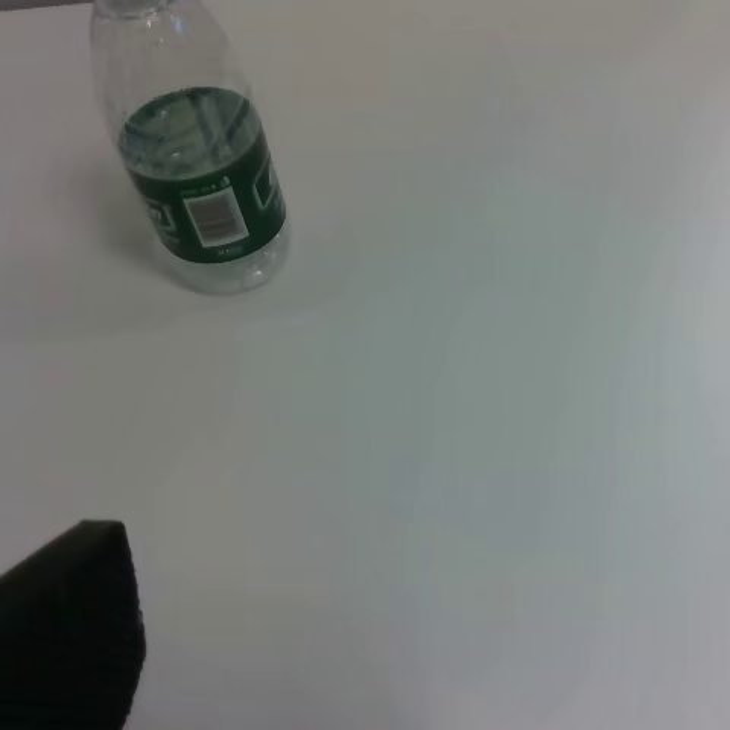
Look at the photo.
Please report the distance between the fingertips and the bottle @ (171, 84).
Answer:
30.0 centimetres.
